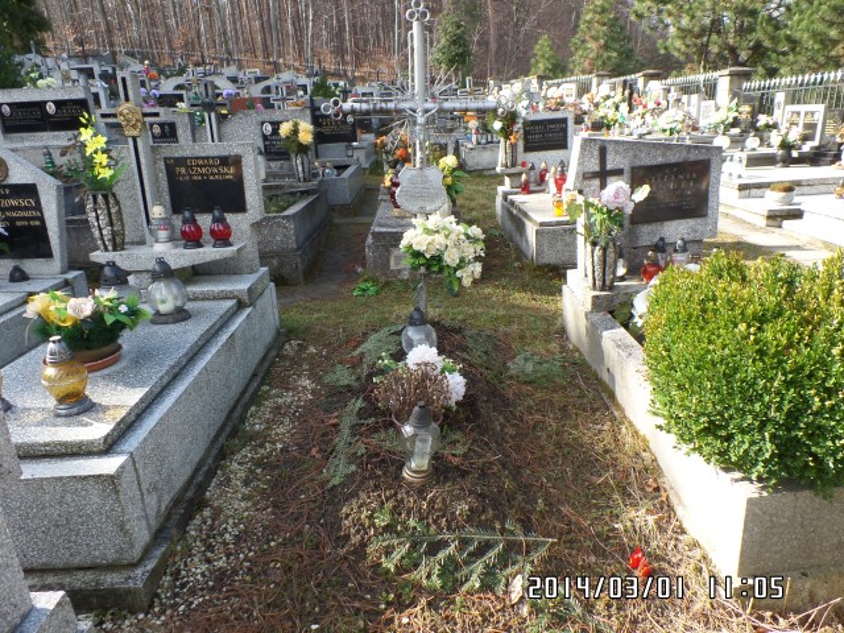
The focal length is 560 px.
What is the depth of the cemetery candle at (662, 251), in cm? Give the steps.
Edges: (658, 238), (664, 269)
True size: about 17.0 cm
Size in pixels = sqrt((664 - 658)^2 + (269 - 238)^2) = 32 px
Distance from the camera = focal length * true size / size in pixels = 560 * 17.0 / 32 = 297.5 cm
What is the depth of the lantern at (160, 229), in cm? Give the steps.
Edges: (155, 203), (166, 247)
True size: about 25.0 cm
Size in pixels = sqrt((166 - 155)^2 + (247 - 203)^2) = 45 px
Distance from the camera = focal length * true size / size in pixels = 560 * 25.0 / 45 = 311.1 cm
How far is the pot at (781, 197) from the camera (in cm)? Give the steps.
Edges: (764, 196), (794, 198)
True size: about 32.4 cm
Size in pixels = sqrt((794 - 764)^2 + (198 - 196)^2) = 30 px
Distance from the camera = focal length * true size / size in pixels = 560 * 32.4 / 30 = 604.8 cm
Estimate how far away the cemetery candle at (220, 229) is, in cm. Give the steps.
Edges: (218, 206), (218, 247)
True size: about 23.6 cm
Size in pixels = 247 - 206 = 41 px
Distance from the camera = focal length * true size / size in pixels = 560 * 23.6 / 41 = 322.3 cm
